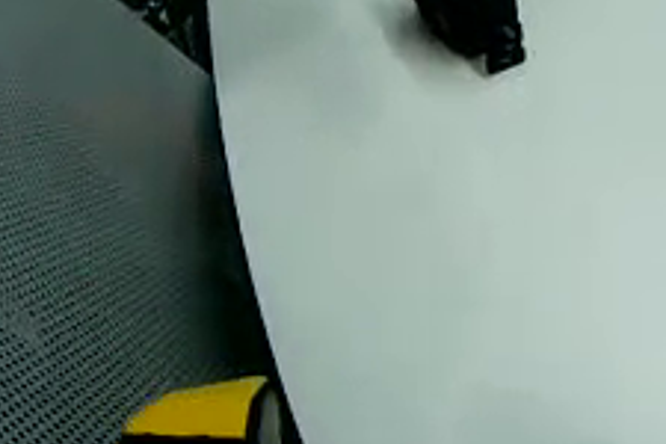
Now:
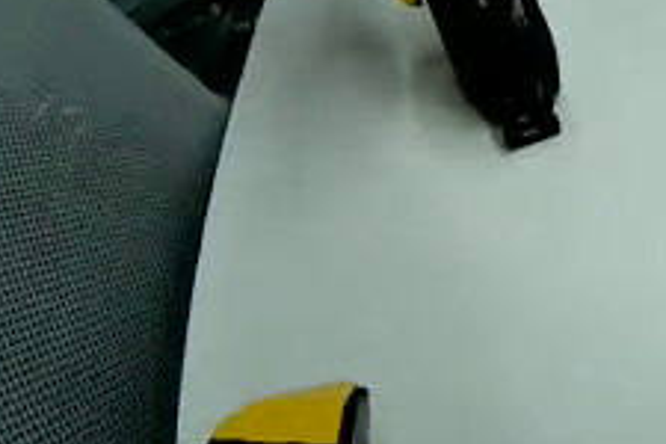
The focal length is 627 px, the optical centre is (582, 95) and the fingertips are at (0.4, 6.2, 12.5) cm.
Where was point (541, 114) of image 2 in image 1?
[511, 47]
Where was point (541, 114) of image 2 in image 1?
[511, 47]
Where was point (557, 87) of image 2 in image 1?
[520, 27]
